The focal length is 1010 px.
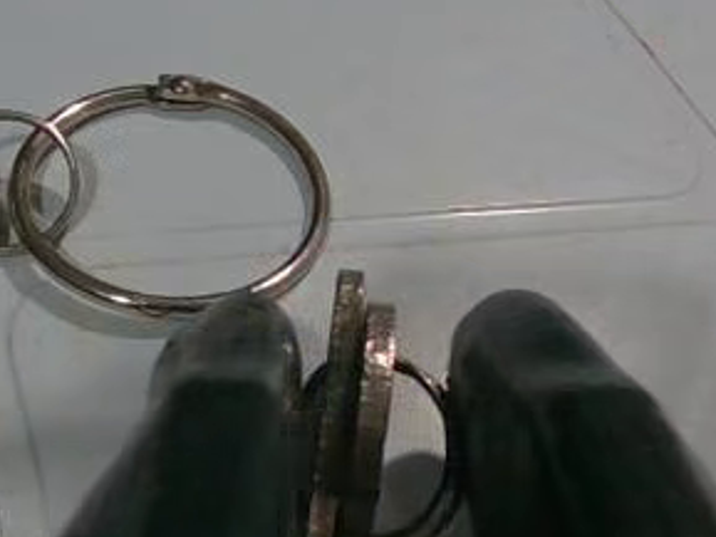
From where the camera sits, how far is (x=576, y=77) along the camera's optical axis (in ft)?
0.55

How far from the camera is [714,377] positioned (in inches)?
5.26

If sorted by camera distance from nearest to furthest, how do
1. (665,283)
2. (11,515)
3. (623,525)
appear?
(623,525)
(11,515)
(665,283)

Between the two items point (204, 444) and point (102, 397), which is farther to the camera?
point (102, 397)

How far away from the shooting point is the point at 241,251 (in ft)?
0.43

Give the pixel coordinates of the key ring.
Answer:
(162,194)

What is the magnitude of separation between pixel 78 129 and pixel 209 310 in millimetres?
42

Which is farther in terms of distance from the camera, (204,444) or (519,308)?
(519,308)

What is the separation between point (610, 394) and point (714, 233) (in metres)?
0.08

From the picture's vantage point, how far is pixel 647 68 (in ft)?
0.57

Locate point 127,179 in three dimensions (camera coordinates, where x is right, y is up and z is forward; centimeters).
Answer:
(-3.1, 1.2, 13.6)

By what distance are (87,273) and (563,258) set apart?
0.212ft

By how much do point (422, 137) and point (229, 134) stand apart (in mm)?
29

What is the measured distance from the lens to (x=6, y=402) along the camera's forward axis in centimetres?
11.3

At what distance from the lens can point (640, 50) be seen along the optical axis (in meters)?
0.17

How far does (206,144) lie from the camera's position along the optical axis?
14.2 cm

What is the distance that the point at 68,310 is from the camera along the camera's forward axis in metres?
0.12

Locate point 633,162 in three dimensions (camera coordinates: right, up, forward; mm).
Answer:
(42, 16, 157)
